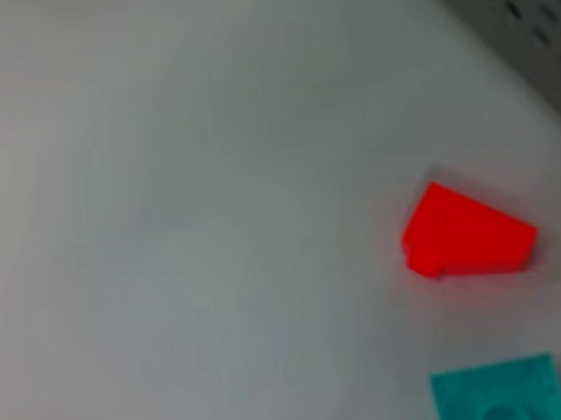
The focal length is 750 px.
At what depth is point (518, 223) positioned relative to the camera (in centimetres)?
20.0

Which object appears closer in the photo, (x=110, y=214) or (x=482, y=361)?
(x=482, y=361)

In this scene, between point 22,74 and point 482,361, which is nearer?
point 482,361

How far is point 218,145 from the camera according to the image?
23.5 centimetres

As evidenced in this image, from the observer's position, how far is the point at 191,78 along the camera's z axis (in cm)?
24.4

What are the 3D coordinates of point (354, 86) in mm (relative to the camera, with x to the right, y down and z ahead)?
(23, -38, 232)

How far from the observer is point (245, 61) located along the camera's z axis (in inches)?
9.53

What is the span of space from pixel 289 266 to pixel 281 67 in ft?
0.214

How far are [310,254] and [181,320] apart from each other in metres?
0.042

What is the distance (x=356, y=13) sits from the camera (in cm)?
24.0

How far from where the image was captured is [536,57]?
7.69 inches

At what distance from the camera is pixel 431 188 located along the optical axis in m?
0.206

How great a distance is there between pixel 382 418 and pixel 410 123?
0.086 metres

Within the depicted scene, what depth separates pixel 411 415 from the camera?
0.657 feet

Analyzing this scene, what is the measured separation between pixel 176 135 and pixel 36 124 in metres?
0.048

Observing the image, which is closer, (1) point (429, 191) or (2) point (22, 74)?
(1) point (429, 191)

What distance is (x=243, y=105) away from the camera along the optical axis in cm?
23.7

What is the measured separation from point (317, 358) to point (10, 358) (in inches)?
3.63

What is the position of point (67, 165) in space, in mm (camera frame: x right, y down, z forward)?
(-68, -14, 242)

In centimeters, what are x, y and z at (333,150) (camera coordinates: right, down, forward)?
(1.6, -1.8, 22.7)
